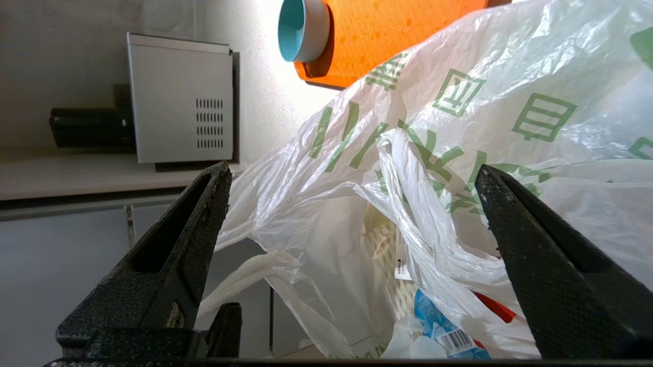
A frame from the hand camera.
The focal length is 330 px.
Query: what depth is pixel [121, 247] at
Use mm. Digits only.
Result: 817
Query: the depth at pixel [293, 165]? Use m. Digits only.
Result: 0.262
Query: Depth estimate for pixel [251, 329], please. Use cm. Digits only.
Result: 109.0
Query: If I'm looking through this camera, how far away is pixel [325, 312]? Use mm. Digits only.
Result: 322
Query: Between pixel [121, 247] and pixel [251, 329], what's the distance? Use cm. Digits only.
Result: 49.5
